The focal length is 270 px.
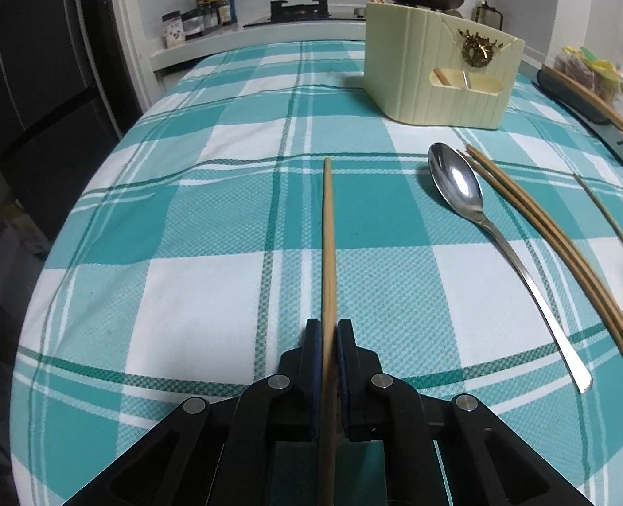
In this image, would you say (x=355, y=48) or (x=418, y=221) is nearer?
(x=418, y=221)

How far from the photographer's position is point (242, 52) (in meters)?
0.500

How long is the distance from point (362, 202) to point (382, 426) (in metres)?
0.141

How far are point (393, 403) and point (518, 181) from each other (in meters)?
0.235

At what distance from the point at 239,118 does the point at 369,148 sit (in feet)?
0.487

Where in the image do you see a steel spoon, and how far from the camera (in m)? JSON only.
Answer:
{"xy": [460, 186], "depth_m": 0.163}

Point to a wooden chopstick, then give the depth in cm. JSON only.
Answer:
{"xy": [328, 239], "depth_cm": 15.8}

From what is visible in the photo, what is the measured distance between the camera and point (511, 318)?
0.120 meters

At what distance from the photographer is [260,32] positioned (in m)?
0.491

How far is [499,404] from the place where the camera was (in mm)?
93

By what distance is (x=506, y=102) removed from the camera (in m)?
0.216

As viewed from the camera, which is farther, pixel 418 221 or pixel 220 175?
pixel 220 175

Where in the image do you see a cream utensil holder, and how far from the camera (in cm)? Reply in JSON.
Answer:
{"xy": [439, 70], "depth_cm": 19.4}

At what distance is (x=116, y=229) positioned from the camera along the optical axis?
0.584 ft

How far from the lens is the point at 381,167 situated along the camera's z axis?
200 mm

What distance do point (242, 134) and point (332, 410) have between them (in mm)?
241

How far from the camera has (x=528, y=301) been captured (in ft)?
0.407

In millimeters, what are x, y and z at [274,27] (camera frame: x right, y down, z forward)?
(-97, -539, 485)

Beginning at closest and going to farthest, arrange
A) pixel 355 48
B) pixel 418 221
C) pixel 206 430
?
pixel 206 430, pixel 418 221, pixel 355 48

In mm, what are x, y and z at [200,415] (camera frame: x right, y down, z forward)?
(-30, 43, 59)
